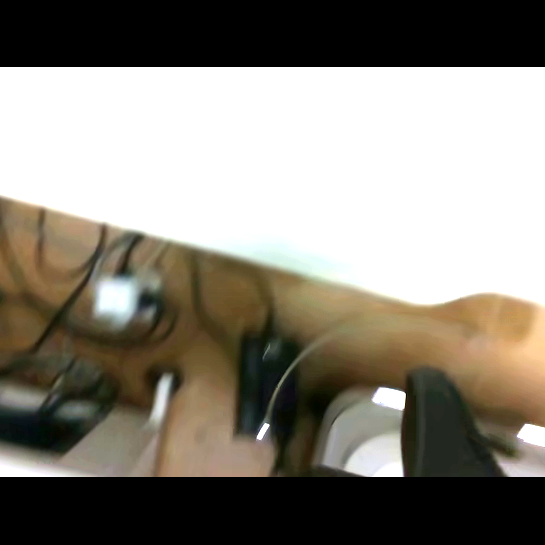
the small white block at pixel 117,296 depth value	1.37 m.
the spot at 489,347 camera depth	1.33 m.
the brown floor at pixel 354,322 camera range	1.34 m.
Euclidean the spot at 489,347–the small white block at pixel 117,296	0.87 m.
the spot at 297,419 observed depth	1.36 m.
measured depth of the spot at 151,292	1.37 m.
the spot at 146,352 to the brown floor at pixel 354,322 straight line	0.49 m.
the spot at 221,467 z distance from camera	1.39 m.
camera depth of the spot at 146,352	1.38 m.
